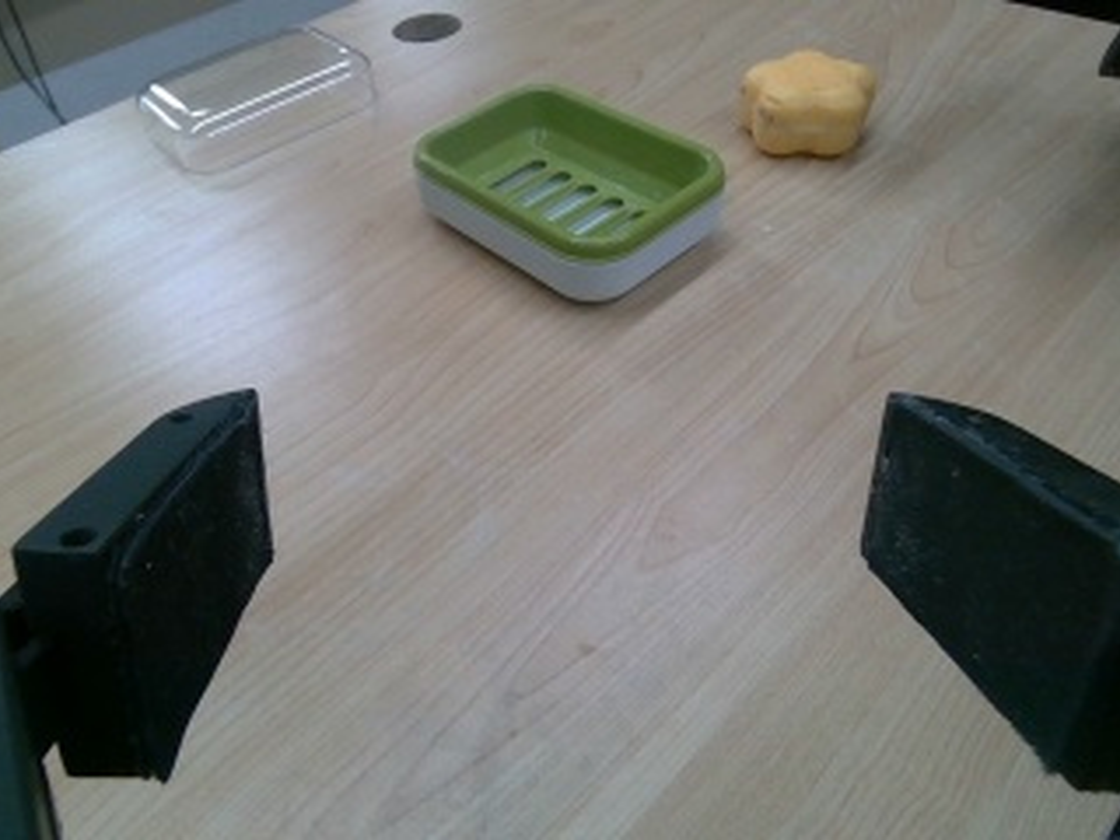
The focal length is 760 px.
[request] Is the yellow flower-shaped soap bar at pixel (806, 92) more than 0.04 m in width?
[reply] yes
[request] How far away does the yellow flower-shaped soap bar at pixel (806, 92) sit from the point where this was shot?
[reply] 364 mm
